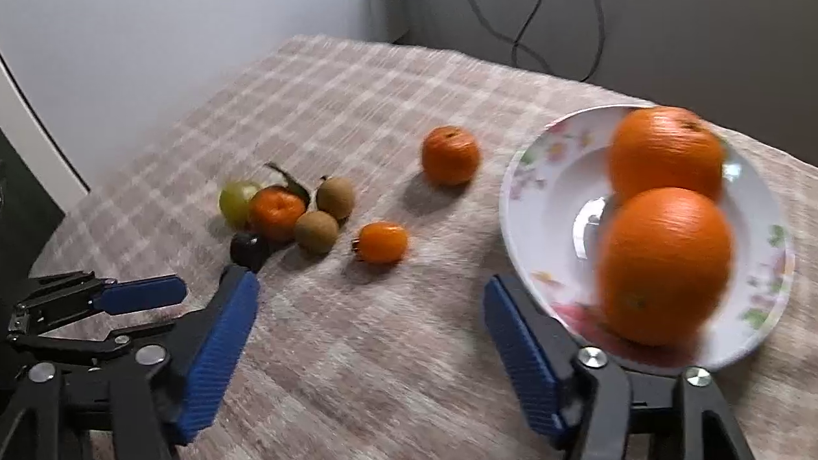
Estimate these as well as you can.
Given a 1 centimetre finger opening, is the small oval orange kumquat-like fruit at (380, 242) too wide?

Yes

Would carrying the large orange at (664, 251) to the small oval orange kumquat-like fruit at (380, 242) move it farther from the camera or closer to the camera?

farther

The location of the white floral plate at (557, 189): how do I move the small oval orange kumquat-like fruit at (380, 242) there, using the camera's left/right, up/down and forward/back? (in centimeters)

10.2 right, then 2.9 up, then 0.5 back

Identify the direction, left or right, in which the large orange at (664, 251) must move to be horizontally centred in the picture.

left

